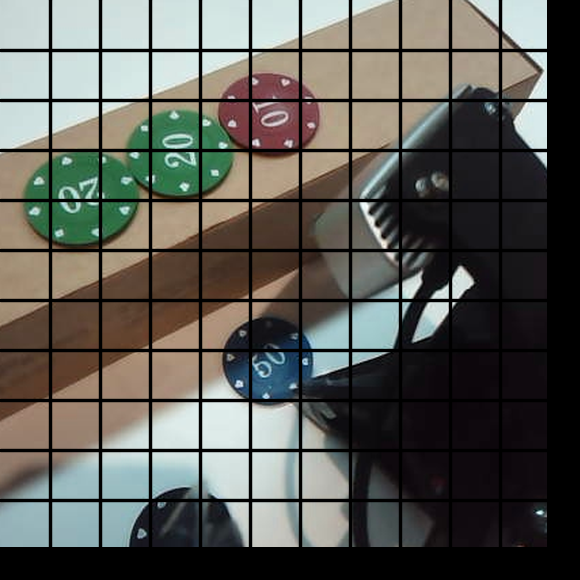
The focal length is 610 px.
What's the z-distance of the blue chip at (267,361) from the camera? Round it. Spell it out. Twenty-six centimetres
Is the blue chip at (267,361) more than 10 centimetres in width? Nope
